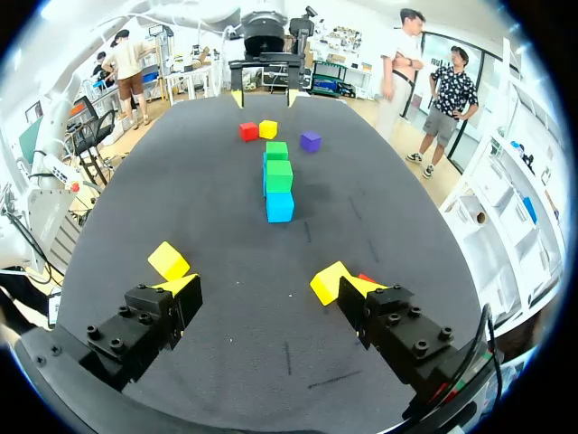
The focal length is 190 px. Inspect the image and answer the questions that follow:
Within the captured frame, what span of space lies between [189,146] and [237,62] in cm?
20.4

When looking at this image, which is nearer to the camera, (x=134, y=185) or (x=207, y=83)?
(x=134, y=185)

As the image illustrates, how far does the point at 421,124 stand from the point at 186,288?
447.9 centimetres

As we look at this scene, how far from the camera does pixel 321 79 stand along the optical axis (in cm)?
312.8

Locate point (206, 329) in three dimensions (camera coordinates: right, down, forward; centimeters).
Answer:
(-7.0, 11.6, 15.2)

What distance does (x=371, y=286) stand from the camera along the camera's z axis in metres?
0.084

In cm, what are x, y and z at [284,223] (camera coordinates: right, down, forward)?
(0.8, 1.6, 24.3)

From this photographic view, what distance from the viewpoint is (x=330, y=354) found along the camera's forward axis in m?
0.141

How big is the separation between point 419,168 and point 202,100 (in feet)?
7.387

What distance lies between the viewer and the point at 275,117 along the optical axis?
0.478 metres

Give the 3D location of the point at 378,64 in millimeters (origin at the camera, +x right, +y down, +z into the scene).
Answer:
(2331, -3382, 2943)

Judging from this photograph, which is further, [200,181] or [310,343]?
[200,181]

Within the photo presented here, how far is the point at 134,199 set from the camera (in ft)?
0.853

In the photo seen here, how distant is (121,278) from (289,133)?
1.388 ft

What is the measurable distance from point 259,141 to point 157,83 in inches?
185.14

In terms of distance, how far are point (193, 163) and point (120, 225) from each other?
17.6 cm

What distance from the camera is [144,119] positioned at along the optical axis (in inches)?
88.87

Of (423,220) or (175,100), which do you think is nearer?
(423,220)

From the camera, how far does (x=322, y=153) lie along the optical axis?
0.362 m

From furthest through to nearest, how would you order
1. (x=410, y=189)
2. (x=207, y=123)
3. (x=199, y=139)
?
1. (x=207, y=123)
2. (x=199, y=139)
3. (x=410, y=189)

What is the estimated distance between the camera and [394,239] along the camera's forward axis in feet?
0.761

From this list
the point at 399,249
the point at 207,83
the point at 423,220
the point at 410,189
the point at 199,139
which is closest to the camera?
the point at 399,249

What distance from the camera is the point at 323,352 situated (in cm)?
14.3
